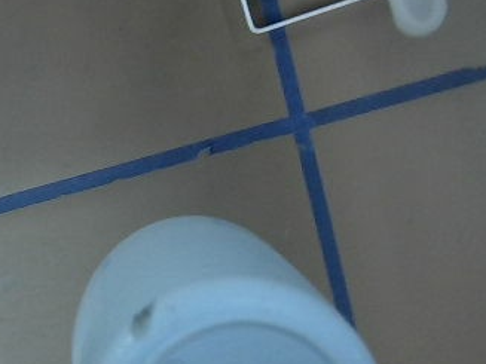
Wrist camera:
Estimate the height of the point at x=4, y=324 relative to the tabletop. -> 0.0 cm
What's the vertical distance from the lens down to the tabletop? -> 41.4 cm
